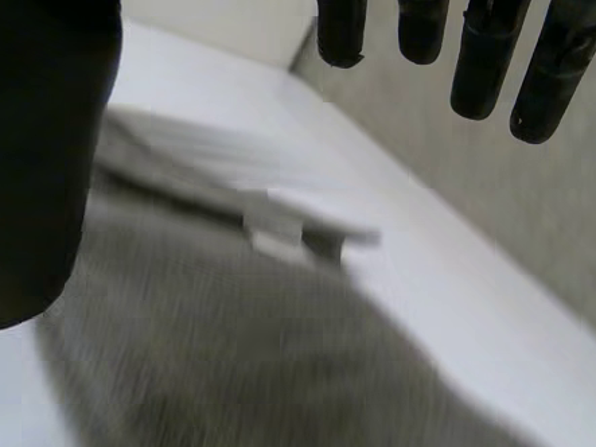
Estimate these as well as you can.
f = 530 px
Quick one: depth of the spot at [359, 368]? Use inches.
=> roughly 13 inches
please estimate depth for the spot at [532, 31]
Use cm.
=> roughly 66 centimetres
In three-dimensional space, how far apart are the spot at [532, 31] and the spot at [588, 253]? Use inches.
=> roughly 11 inches
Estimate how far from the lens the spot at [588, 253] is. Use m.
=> roughly 0.61 metres
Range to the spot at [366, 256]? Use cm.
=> roughly 46 centimetres
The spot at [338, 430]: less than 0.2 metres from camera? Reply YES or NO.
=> NO
